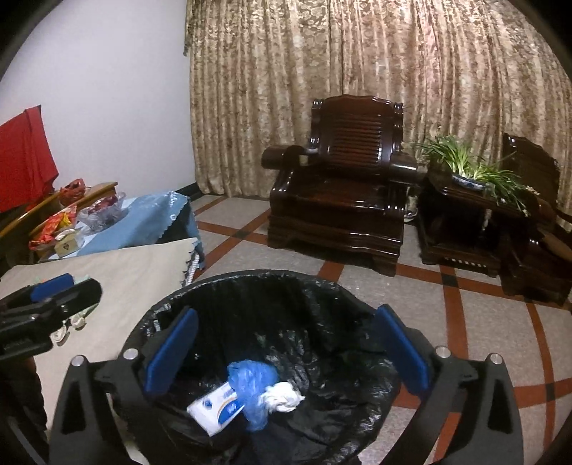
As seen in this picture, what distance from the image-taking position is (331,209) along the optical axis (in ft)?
3.72

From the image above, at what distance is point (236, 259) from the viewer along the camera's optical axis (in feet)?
4.42

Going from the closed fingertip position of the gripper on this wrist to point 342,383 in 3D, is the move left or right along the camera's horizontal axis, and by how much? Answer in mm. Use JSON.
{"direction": "right", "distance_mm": 76}

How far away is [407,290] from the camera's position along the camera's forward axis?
3.313 feet

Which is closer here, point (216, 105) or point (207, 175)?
point (216, 105)

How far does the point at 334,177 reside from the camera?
5.233 feet

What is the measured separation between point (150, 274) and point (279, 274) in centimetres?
29.7

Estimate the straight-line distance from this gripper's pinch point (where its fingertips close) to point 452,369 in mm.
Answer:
97

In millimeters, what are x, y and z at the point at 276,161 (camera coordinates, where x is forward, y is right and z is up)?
(1170, -55, 462)

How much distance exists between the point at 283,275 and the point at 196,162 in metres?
2.58

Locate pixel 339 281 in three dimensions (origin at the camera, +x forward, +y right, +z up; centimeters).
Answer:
(112.5, 27.7, -19.6)

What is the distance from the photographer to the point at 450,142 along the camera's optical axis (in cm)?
105.9

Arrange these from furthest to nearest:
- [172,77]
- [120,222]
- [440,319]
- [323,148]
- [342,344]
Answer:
[172,77] > [323,148] > [440,319] > [120,222] > [342,344]

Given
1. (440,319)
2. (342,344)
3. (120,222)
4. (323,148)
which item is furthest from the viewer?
(323,148)

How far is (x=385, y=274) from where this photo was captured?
1.14 metres

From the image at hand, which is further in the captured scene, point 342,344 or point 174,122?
point 174,122

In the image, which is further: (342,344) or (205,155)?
(205,155)

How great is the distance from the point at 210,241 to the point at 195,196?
4.058 feet

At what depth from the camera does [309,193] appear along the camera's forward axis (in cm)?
125.6

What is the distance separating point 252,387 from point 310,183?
1.34 m

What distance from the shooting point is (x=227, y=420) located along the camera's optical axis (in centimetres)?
24.3

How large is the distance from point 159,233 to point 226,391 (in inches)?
29.44

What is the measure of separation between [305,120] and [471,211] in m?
1.51

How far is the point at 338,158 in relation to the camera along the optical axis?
1531mm

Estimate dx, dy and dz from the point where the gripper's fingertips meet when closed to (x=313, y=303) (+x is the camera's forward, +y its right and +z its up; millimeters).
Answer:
(210, 42, -57)

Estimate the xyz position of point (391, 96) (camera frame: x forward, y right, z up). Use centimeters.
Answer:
(129.2, 82.3, 116.0)

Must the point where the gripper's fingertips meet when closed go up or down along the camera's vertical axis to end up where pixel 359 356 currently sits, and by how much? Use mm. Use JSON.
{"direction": "down", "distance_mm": 95}
